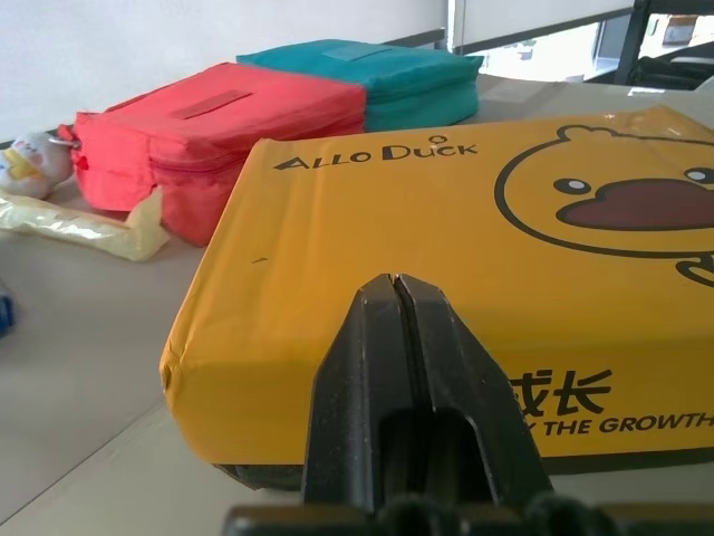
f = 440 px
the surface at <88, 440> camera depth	16.7 cm
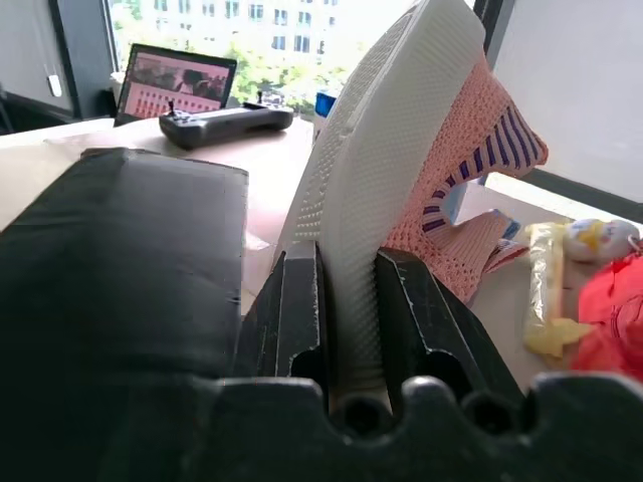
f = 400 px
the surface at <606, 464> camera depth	4.6 cm
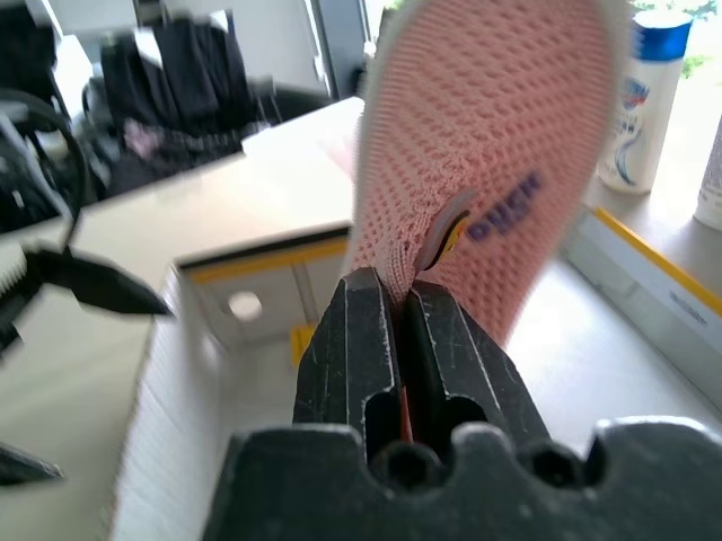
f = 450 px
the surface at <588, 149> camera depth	11.1 cm
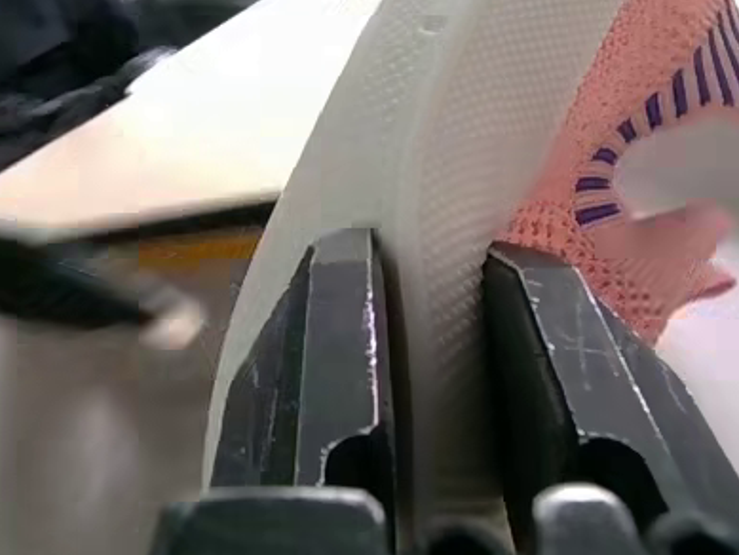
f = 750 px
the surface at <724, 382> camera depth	20.6 cm
